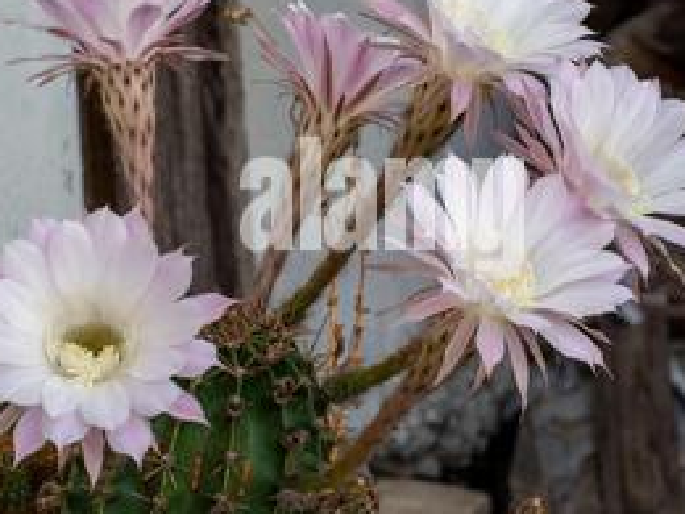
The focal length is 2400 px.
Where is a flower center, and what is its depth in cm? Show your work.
Position in the image: (88, 354)
Endpoints: (54, 365), (125, 343)
Apparent size = sqrt((125 - 54)**2 + (365 - 343)**2) = 74 px
Real size ~ 2.6 cm
Depth = focal length * real size / apparent size = 2400 * 2.6 / 74 = 84.3 cm
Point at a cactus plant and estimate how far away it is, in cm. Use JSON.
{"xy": [206, 491], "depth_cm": 88.1}
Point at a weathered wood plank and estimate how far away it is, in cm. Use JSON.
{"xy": [641, 473], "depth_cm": 226.4}
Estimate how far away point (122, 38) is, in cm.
92.5
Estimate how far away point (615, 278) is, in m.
0.84
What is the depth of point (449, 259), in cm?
83.7
